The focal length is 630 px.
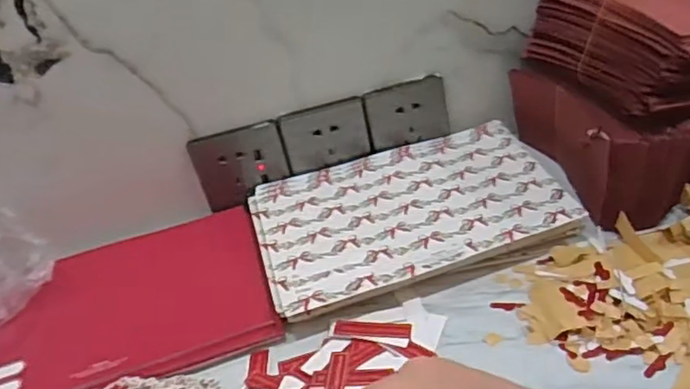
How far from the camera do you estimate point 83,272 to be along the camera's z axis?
0.605 m

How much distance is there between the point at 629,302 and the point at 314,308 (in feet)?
0.786

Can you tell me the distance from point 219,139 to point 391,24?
0.199 metres

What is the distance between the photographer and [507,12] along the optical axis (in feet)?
2.034

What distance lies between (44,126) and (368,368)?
1.136ft

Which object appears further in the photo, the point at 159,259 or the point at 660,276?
the point at 159,259

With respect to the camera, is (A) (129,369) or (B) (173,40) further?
(B) (173,40)

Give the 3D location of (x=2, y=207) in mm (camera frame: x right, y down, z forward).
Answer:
(-291, 11, 585)

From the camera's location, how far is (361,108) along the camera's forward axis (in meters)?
0.631

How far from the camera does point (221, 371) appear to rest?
1.607 ft

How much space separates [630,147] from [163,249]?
43.9 centimetres

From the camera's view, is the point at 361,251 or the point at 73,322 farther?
the point at 73,322

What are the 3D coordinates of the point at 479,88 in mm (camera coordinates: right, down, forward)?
(143, -112, 648)

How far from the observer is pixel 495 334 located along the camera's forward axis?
0.465 meters

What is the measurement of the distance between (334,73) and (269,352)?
0.893ft

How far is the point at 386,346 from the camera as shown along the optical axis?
47.5 centimetres

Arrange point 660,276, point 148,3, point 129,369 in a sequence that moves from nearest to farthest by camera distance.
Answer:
1. point 660,276
2. point 129,369
3. point 148,3

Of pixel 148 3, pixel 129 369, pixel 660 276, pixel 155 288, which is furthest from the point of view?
pixel 155 288

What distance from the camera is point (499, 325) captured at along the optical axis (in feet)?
1.540

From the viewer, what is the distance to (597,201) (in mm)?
534

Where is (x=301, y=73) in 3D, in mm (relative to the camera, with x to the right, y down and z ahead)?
(-39, -117, 614)

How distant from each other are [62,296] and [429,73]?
395 millimetres

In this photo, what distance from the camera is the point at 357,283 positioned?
1.626ft
